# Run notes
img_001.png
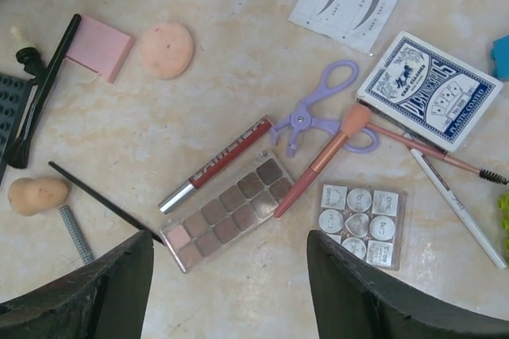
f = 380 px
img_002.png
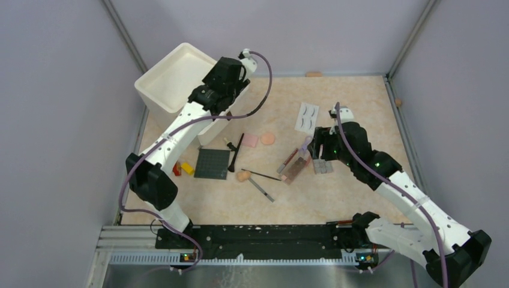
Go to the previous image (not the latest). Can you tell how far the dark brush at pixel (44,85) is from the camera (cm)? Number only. 39.6
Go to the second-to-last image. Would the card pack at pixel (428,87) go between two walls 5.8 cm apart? Nope.
